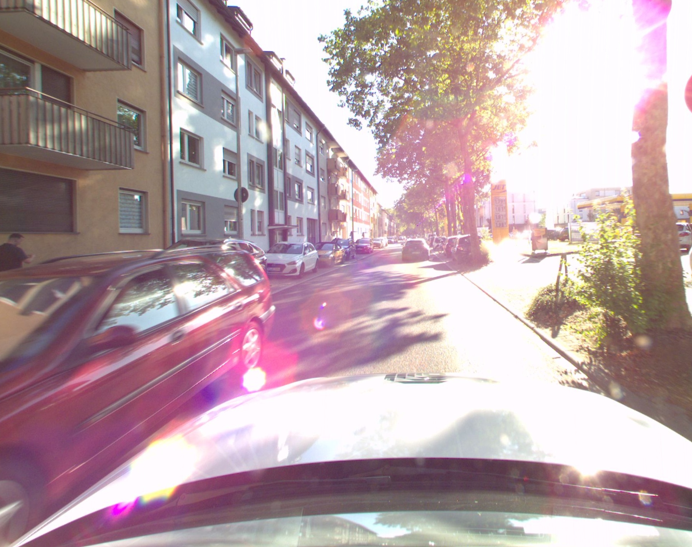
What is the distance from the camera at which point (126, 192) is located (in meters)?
13.4

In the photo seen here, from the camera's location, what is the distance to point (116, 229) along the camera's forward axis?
42.4ft

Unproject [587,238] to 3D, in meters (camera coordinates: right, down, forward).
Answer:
(3.47, -0.47, 4.85)

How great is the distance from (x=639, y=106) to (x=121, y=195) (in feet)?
47.3

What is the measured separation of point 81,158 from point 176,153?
5.68 meters

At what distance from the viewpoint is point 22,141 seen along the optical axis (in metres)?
8.74

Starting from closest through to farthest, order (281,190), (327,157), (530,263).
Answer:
1. (530,263)
2. (281,190)
3. (327,157)

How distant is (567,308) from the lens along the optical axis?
6031 mm

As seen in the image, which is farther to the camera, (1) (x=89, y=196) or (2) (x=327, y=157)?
(2) (x=327, y=157)

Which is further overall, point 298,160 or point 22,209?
point 298,160

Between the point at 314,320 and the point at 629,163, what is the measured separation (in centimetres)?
569

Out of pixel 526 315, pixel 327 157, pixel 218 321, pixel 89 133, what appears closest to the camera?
pixel 218 321

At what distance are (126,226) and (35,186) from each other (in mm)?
3246

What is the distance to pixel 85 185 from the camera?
11.8m

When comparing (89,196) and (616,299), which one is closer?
(616,299)

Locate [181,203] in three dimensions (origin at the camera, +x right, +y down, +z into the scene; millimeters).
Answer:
(-6378, -2838, 16085)

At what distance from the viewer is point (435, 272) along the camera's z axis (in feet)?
50.0

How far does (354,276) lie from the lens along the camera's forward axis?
15.1m

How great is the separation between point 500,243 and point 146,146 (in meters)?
26.3

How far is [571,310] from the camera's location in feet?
19.4

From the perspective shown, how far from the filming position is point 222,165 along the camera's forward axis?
19261 millimetres

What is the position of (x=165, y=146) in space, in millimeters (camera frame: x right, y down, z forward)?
(-6539, -4731, 14810)

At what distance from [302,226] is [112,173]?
63.6 ft
